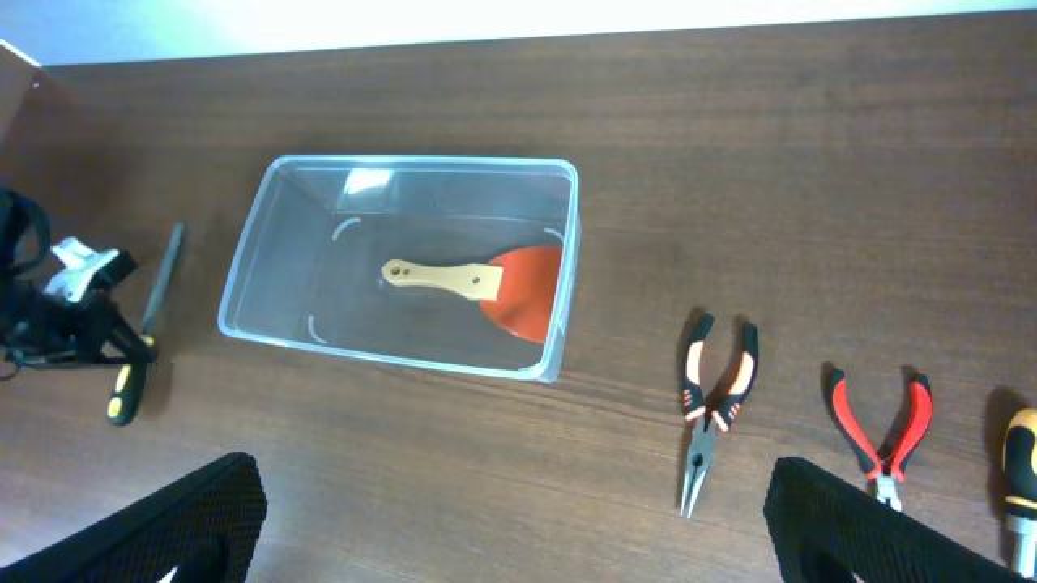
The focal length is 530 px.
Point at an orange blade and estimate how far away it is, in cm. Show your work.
Pixel: (520, 308)
Edge pixels: (510, 332), (527, 248)
Size in the image = √((527 − 510)² + (332 − 248)²) = 86 px
True size ≈ 8.5 cm
Depth = focal length × true size ÷ size in the image = 530 × 8.5 ÷ 86 = 52.4 cm
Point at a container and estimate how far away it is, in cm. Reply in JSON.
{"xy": [350, 211], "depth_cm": 60.1}
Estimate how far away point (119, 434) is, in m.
0.591
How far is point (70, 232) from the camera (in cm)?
72.6
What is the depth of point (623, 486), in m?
0.439
